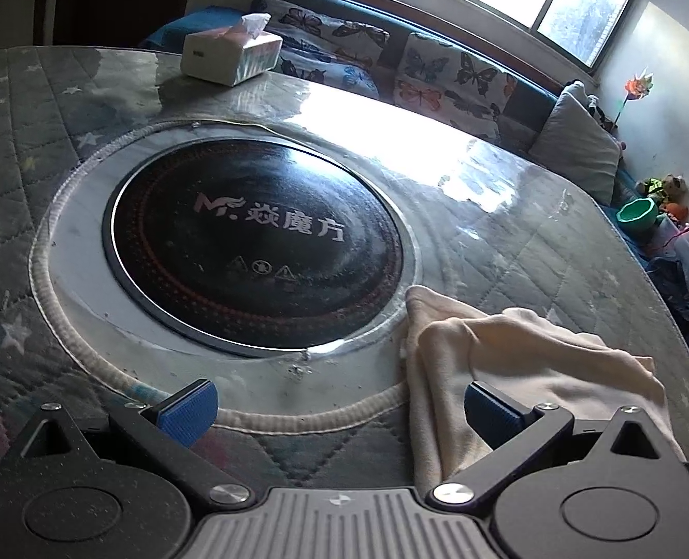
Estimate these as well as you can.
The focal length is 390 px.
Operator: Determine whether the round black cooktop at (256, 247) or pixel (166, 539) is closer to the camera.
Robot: pixel (166, 539)
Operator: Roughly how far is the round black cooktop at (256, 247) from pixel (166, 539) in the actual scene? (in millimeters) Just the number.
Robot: 215
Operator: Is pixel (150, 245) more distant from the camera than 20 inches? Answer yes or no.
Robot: No.
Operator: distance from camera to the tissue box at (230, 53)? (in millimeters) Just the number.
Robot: 377
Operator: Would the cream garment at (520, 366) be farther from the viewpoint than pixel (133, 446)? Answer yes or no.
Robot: Yes.
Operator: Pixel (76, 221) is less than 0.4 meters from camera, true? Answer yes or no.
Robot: Yes.
